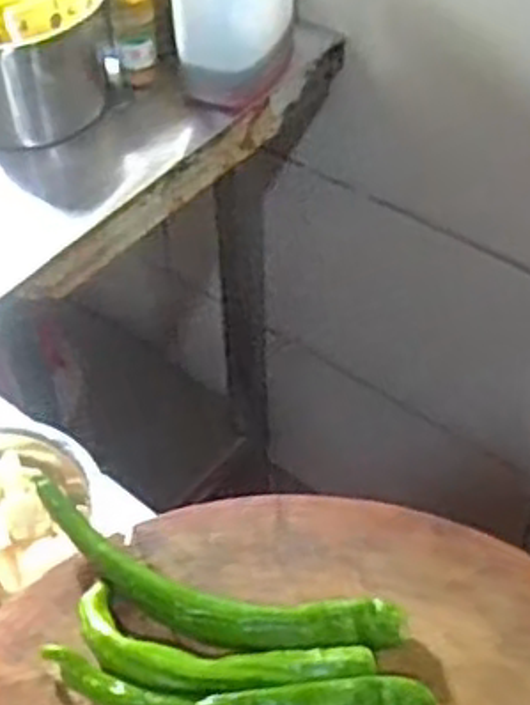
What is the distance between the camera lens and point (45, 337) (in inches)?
48.32

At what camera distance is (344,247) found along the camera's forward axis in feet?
4.099

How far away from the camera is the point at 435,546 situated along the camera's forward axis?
575mm

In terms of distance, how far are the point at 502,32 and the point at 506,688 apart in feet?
2.050

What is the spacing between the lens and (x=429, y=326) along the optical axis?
49.61 inches

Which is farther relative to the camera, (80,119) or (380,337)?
(380,337)

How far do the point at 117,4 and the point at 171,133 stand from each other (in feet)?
0.414

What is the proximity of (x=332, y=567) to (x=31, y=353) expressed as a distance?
1.748ft

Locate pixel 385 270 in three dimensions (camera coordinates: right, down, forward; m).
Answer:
(0.137, -0.094, 1.241)

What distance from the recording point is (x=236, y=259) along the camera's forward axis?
1.340 metres

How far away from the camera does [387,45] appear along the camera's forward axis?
104.8 cm

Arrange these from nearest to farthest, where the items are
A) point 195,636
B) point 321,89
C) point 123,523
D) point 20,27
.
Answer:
point 195,636 < point 123,523 < point 20,27 < point 321,89

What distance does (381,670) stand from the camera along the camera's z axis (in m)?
0.527

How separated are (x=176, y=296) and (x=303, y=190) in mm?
381

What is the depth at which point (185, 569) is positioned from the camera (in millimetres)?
567

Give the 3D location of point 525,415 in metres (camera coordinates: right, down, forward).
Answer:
(0.297, 0.073, 1.250)

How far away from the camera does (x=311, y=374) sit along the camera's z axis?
1423 millimetres

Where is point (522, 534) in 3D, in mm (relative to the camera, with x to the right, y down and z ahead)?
(316, 225, 1338)

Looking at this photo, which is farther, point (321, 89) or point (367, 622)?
point (321, 89)

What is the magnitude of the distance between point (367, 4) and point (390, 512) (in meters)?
0.608

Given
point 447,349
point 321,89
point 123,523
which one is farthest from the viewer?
point 447,349

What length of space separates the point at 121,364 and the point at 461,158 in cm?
66.8

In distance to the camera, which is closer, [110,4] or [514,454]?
[110,4]
